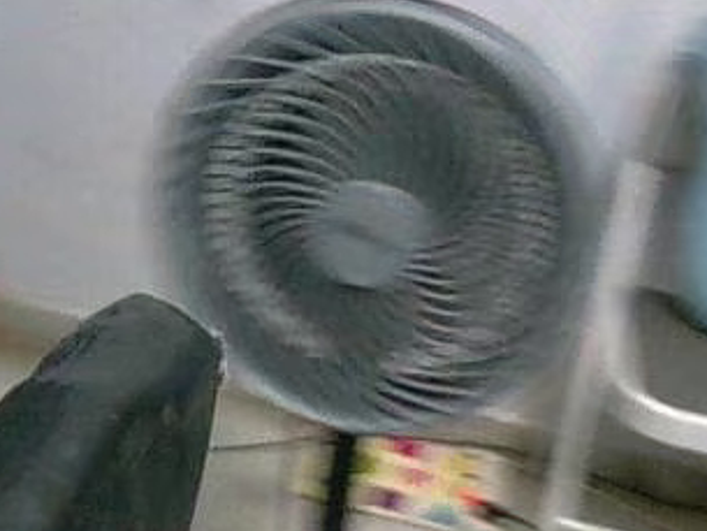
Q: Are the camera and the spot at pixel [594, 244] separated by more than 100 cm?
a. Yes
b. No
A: b
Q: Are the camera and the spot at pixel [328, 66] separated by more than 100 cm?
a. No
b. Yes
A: a
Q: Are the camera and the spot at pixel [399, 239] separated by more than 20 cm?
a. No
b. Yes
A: b
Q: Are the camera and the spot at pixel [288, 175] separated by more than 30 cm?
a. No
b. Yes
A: b
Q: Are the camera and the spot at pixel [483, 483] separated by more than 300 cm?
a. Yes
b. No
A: b
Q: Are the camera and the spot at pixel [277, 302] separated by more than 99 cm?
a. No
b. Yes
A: a
